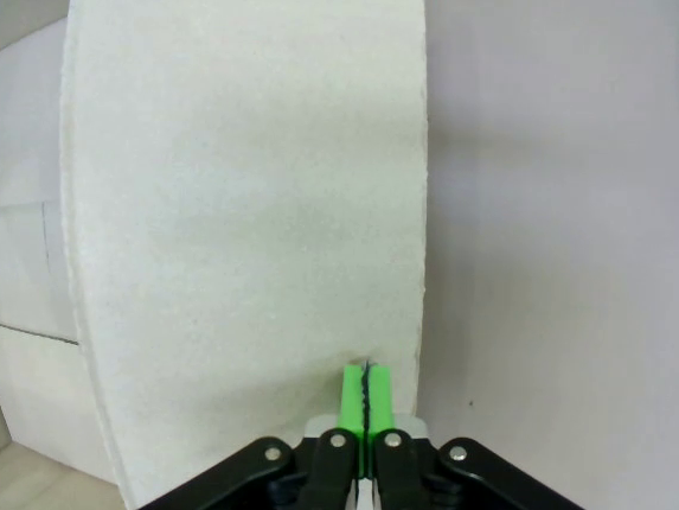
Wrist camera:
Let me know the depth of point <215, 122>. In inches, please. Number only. 4.8
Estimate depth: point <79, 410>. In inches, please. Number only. 10.2
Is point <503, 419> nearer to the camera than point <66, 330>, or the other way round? point <503, 419>
